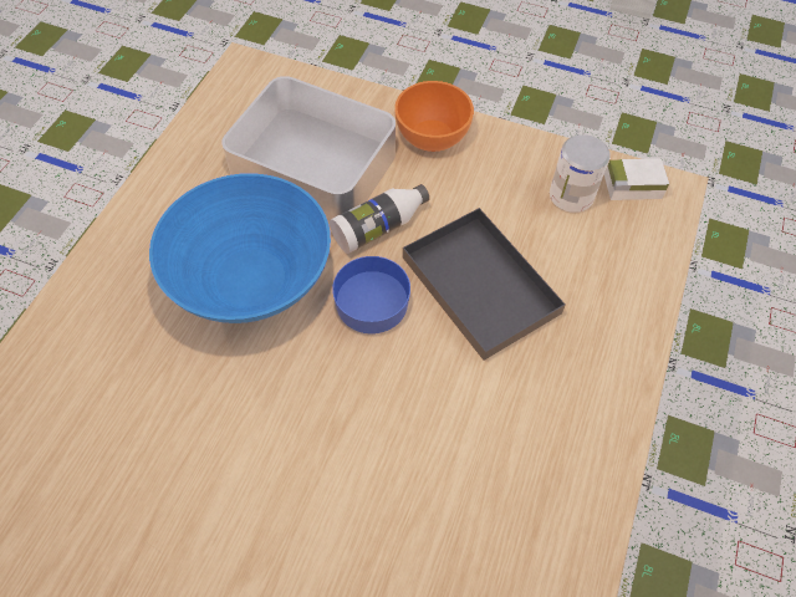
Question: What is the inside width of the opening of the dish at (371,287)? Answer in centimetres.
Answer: ~11 centimeters

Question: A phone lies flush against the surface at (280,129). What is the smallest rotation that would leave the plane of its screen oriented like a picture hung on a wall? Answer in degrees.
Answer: ~90 deg

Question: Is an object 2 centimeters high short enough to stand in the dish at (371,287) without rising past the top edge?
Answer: Yep

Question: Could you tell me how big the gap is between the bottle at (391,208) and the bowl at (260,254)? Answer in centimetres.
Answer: ~3 centimeters

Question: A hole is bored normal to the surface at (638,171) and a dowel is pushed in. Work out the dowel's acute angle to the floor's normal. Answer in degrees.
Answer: ~0 deg

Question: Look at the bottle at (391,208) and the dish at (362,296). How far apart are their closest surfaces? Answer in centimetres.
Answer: ~3 centimeters

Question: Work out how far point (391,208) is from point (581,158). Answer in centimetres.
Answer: ~30 centimeters

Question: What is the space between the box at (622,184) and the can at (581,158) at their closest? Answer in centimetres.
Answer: ~3 centimeters

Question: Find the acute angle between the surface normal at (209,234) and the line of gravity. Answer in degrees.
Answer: ~46 deg

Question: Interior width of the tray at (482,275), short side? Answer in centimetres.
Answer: ~14 centimeters

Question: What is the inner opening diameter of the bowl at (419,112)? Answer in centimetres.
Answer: ~12 centimeters

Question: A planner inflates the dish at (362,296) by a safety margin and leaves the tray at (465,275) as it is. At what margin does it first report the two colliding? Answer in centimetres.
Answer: ~3 centimeters

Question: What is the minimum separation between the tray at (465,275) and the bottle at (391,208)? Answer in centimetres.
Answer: ~4 centimeters

